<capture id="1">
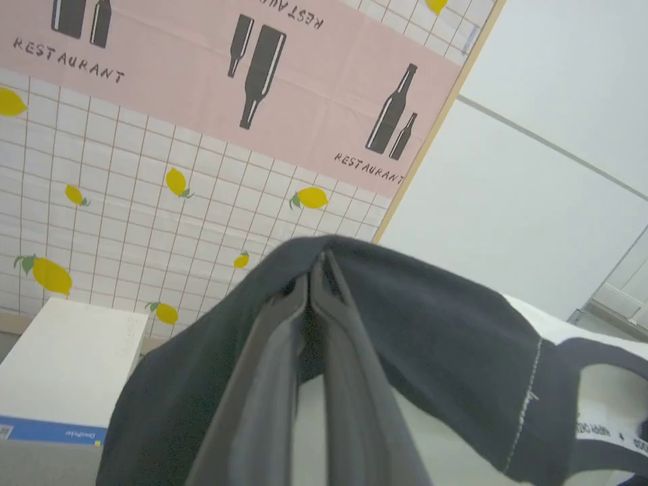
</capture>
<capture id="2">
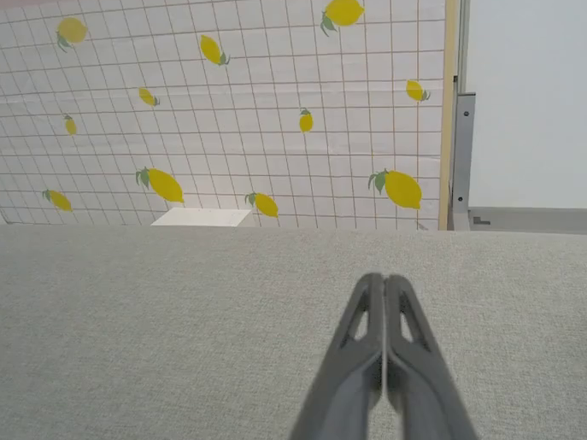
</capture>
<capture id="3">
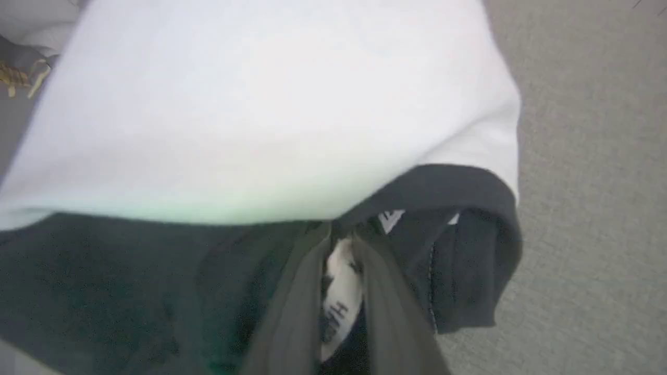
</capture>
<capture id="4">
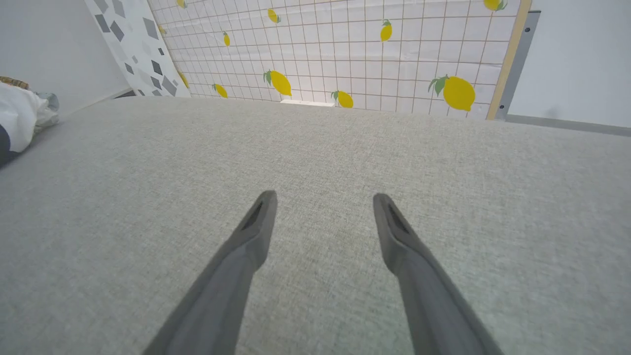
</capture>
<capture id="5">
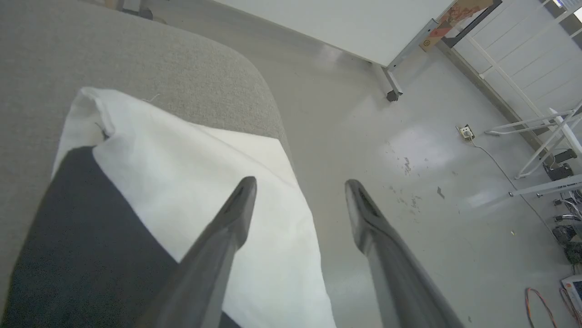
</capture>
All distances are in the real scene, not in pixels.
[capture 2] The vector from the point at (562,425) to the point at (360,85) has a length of 67.8 cm.
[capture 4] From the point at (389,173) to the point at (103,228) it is 20.2 cm.
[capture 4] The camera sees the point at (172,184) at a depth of 19.6 cm.
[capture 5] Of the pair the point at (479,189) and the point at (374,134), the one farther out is the point at (479,189).
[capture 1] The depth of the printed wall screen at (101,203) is 58.7 cm.
